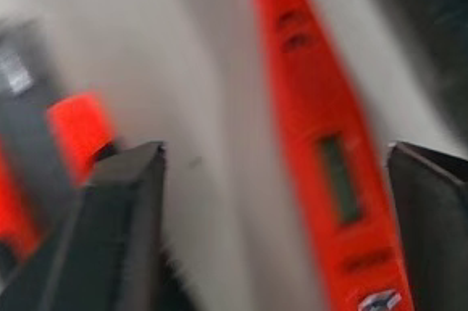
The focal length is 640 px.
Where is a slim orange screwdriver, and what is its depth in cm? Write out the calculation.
Location: (323, 179)
Opposite edges: (277, 134), (362, 109)
Size in the image = √((362 − 277)² + (134 − 109)²) = 89 px
True size ≈ 1.7 cm
Depth = focal length × true size / size in the image = 640 × 1.7 / 89 = 12.2 cm
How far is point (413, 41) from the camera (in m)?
0.129
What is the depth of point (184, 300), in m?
0.116
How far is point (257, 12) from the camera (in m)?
0.125
